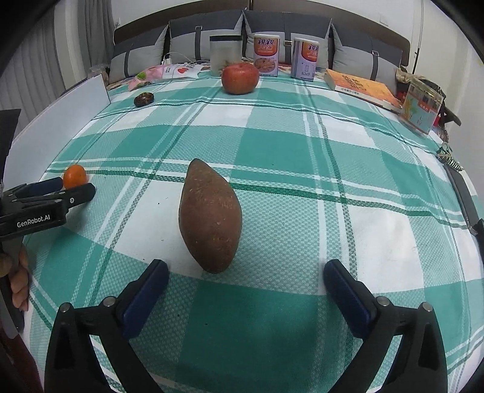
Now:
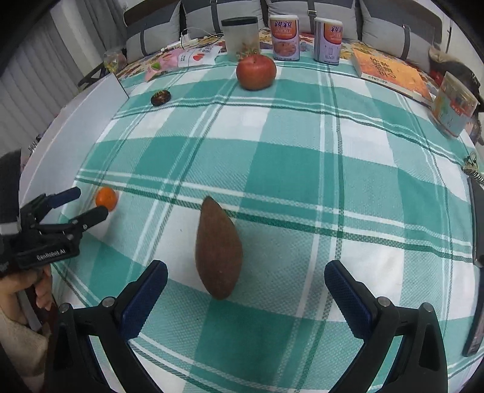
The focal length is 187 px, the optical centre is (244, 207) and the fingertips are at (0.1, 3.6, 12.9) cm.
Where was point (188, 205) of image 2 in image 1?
[169, 179]
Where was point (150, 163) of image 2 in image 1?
[129, 147]
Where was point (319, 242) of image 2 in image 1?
[325, 207]
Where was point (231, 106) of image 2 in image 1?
[215, 104]
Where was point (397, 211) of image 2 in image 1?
[390, 183]
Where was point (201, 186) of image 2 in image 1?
[184, 161]
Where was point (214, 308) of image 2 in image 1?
[204, 292]
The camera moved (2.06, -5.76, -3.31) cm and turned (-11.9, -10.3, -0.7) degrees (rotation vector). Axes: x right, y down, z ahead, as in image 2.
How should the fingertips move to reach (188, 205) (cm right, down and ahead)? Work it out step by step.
Same point in image 1: (169, 179)
Lens distortion: small
Without the rotation = (169, 179) rotated by (11.9, 10.3, 0.7) degrees = (204, 139)
Parallax in y = 139 - 205 = -66 px
Pixels from centre = 139 - 207 = -68 px
Depth = (focal length * move down - pixels from centre * move ahead) / parallax = (187 * (-5.76) - (-68) * (-3.31)) / (-66) = (-1077.12 - 225.08) / (-66) = -1302.2 / (-66) = 19.7 cm
Right of the camera ~ -6.1 cm
Down from the camera ~ -0.3 cm
From the fingertips = (right, down, depth) - fingertips = (-6.1, -0.3, 19.7) - (0.1, 3.6, 12.9) = (-6.2, -3.9, 6.8) cm
Between the fingers? no
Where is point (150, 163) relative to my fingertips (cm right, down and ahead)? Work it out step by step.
Same point in image 1: (129, 147)
Lens distortion: too large to triangulate
Depth by eye ~ 23.1 cm
Right of the camera ~ -13.1 cm
Down from the camera ~ -6.2 cm
From the fingertips = (right, down, depth) - fingertips = (-13.1, -6.2, 23.1) - (0.1, 3.6, 12.9) = (-13.2, -9.8, 10.2) cm
Between the fingers? no
